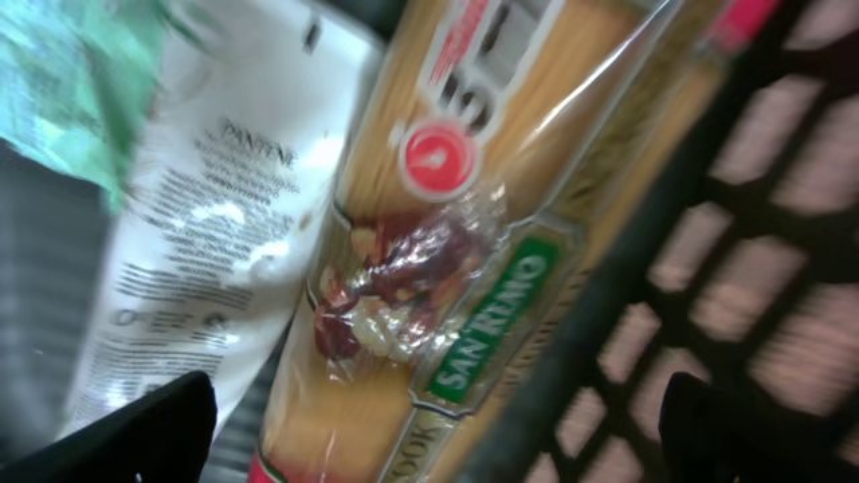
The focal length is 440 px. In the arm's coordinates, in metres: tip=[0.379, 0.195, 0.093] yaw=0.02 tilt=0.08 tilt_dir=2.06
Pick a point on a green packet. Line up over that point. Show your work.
Green packet: pixel (78, 46)
Going straight down, the gripper lands at: (432, 320)
Gap right in the picture ≈ -0.093 m
Gap up in the picture ≈ 0.072 m
Picture right, in the arm's axes = (cos(yaw), sin(yaw)) = (cos(0.02), sin(0.02)) = (1.000, 0.020)
Picture up, in the arm's axes = (-sin(yaw), cos(yaw)) = (-0.020, 1.000)
Move = gap right × picture right + gap up × picture up = -0.093 × (1.000, 0.020) + 0.072 × (-0.020, 1.000) = (-0.094, 0.070) m
New position = tip + move = (0.379, 0.195) + (-0.094, 0.070) = (0.285, 0.265) m
Length of the move = √((-0.094)² + 0.070²) = 0.117 m
Lined up to begin with (within 0.02 m)? 0.117 ≥ 0.02, so no
